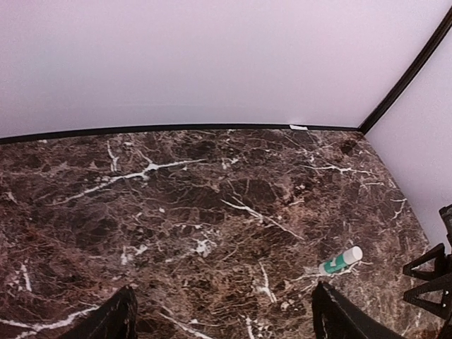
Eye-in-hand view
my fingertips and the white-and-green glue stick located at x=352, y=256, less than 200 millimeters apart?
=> No
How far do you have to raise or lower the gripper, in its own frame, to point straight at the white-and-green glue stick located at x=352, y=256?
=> 165 millimeters down
